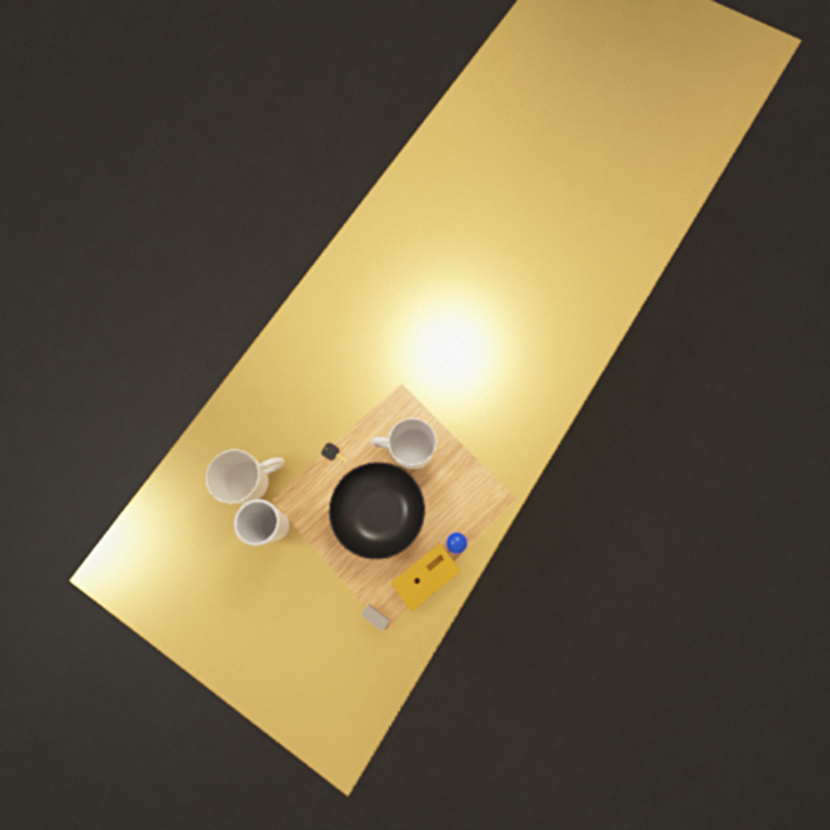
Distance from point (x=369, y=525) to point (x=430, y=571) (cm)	12.8
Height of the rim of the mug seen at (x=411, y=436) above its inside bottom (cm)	6.8
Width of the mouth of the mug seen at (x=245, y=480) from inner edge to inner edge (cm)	8.4
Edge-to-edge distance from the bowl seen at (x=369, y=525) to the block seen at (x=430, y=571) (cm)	3.3
